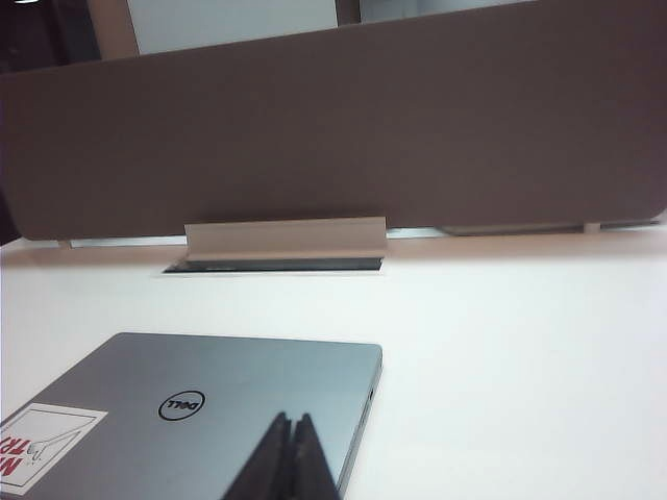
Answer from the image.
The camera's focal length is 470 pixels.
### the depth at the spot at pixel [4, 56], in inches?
It's 79.8 inches away.

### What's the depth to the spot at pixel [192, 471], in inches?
Around 13.8 inches.

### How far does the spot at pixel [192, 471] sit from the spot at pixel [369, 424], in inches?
Around 5.7 inches, point to point.

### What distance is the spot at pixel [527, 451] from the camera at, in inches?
It's 14.1 inches away.

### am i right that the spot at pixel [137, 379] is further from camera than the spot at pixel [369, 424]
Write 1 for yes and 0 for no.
1

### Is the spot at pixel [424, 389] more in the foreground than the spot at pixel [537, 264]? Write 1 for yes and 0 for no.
1

